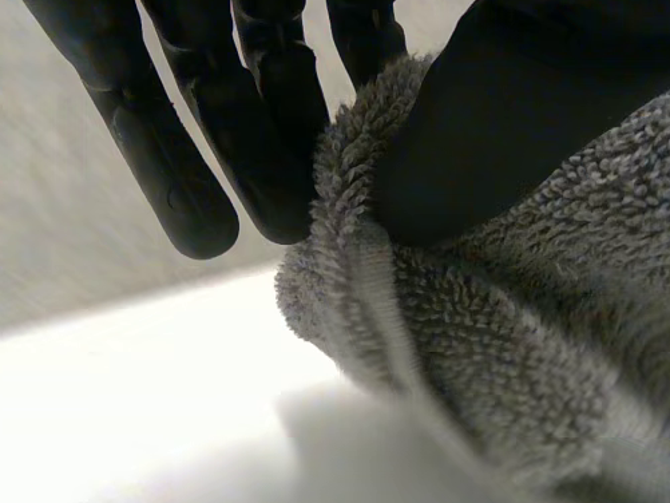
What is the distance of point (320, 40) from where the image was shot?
0.63 m

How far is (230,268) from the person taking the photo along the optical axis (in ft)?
2.03

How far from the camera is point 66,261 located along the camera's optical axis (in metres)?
0.54

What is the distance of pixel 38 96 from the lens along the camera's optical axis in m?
0.52

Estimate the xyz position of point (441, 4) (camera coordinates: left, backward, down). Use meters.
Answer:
(-0.145, -0.702, -0.334)

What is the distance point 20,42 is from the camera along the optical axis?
50.6cm

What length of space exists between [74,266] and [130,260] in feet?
0.18

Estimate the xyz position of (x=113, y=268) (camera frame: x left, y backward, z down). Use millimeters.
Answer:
(237, -564, 18)

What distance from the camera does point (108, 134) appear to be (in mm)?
547

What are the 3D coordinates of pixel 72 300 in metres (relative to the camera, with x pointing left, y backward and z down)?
(0.274, -0.552, 0.051)

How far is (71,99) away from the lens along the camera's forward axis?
529 millimetres

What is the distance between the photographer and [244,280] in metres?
0.58

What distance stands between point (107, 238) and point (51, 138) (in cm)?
11.3

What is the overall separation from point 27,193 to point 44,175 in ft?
0.08

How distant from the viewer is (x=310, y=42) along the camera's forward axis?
2.058ft
